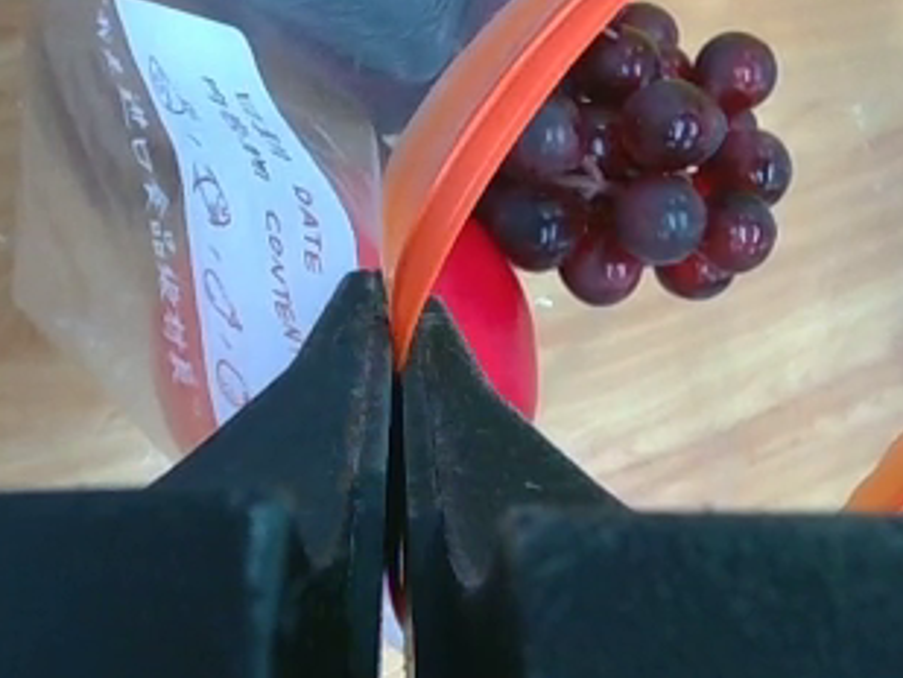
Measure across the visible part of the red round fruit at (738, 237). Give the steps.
True size ≈ 1.7 cm
Edges: (730, 272), (749, 196)
Apparent size = √((749 − 730)² + (272 − 196)²) = 78 px
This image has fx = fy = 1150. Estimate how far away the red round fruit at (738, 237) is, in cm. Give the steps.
Distance = focal length × true size / apparent size = 1150 × 1.7 / 78 = 25.1 cm
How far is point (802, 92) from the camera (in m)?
0.492
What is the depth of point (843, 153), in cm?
50.0
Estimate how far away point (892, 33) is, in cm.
52.4
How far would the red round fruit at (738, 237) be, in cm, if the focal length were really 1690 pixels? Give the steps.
Distance = focal length × true size / apparent size = 1690 × 1.7 / 78 = 36.8 cm
